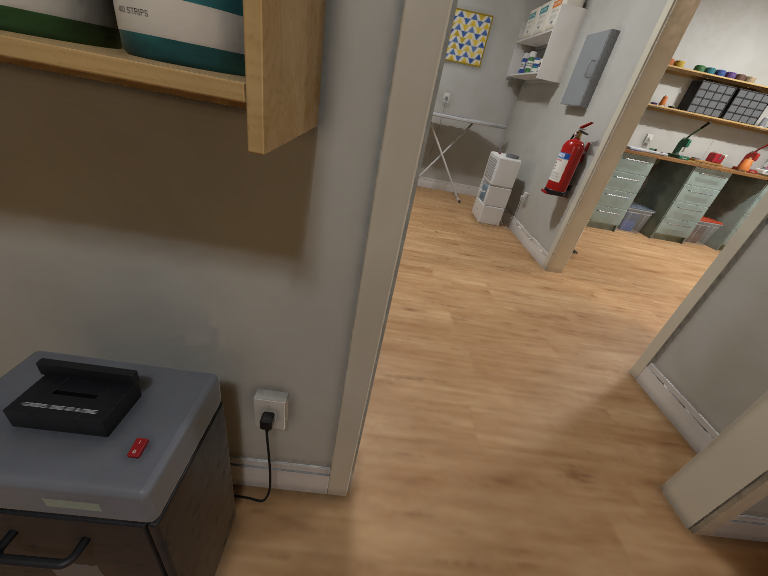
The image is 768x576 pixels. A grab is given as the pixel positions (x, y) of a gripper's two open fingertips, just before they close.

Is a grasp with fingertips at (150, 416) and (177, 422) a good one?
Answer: No

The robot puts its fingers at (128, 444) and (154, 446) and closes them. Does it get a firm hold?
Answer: Yes

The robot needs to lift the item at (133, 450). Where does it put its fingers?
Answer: [[124, 448], [152, 451]]

